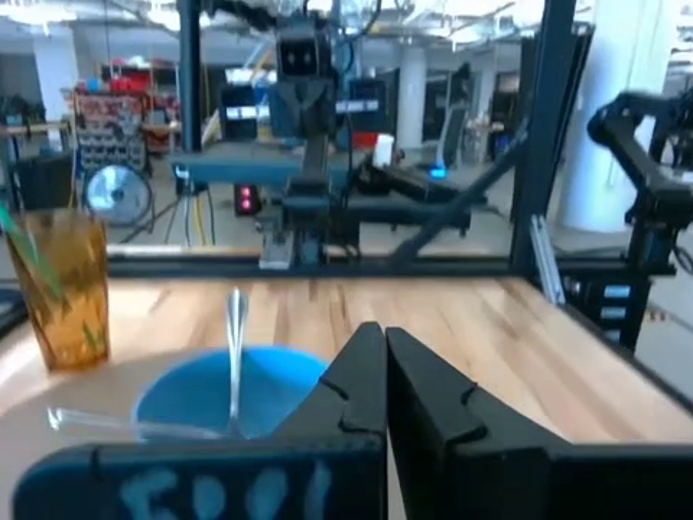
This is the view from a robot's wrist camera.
Is the spot at pixel (x=428, y=308) more than 320 millimetres from where the picture was taken? Yes
Is the spot at pixel (x=545, y=48) more than 1000 millimetres from where the picture was taken? No
Is the spot at pixel (x=507, y=421) more than 130 millimetres from where the picture was taken? No
